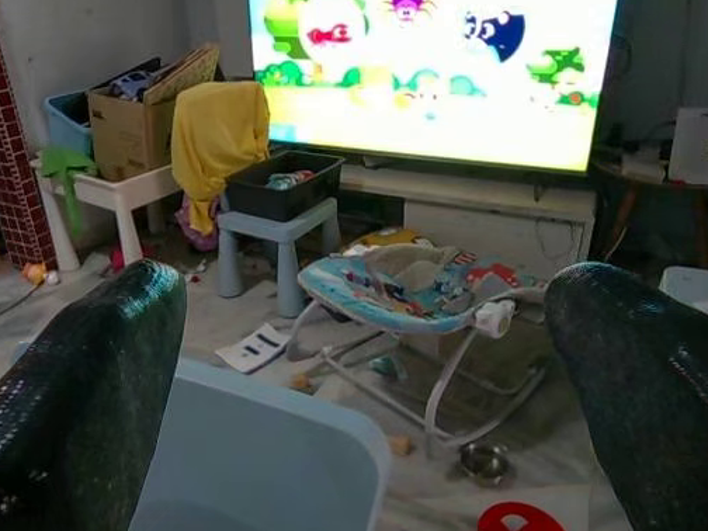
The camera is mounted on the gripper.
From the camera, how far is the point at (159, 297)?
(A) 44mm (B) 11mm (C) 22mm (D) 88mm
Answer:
(D) 88mm
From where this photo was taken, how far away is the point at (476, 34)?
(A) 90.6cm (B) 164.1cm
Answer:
(B) 164.1cm
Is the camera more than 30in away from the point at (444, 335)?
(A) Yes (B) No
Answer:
(A) Yes
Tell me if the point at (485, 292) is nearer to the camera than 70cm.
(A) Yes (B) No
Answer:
(B) No
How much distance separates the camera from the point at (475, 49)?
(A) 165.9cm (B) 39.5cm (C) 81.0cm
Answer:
(A) 165.9cm
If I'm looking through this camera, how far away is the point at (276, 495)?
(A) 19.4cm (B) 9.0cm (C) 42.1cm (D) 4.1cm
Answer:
(C) 42.1cm
